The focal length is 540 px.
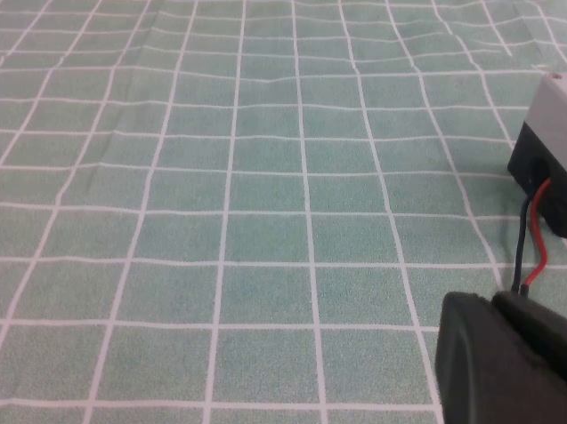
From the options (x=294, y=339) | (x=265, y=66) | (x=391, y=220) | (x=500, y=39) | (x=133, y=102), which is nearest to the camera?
(x=294, y=339)

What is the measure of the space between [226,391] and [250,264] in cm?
7.4

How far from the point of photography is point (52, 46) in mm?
469

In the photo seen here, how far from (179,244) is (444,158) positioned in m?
0.183

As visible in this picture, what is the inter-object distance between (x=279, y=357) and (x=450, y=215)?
0.139 meters

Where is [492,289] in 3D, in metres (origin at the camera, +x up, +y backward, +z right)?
(-0.040, -0.278, 0.107)

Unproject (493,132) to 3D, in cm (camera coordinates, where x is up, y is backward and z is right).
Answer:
(5.5, -38.2, 14.6)

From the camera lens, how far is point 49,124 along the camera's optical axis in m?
0.382

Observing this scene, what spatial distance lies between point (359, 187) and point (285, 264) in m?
0.080

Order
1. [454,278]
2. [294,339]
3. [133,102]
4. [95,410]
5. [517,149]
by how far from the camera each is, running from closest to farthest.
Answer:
[95,410]
[294,339]
[454,278]
[517,149]
[133,102]

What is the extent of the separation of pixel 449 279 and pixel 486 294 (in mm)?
19

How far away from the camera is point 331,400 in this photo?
0.757 feet

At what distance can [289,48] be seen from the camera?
1.557 feet

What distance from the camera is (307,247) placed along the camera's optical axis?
0.297 meters

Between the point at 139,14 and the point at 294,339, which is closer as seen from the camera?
the point at 294,339

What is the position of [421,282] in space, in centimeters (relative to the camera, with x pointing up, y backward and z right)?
(-3.6, -28.0, 7.1)

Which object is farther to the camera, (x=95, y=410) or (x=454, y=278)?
(x=454, y=278)

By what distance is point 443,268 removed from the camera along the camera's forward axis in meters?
0.288

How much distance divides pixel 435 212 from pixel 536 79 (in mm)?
191

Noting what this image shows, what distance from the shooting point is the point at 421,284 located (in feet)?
0.917

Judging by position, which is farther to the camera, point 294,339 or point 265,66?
point 265,66

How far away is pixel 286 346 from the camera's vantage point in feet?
0.820

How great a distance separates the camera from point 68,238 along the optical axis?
0.982ft
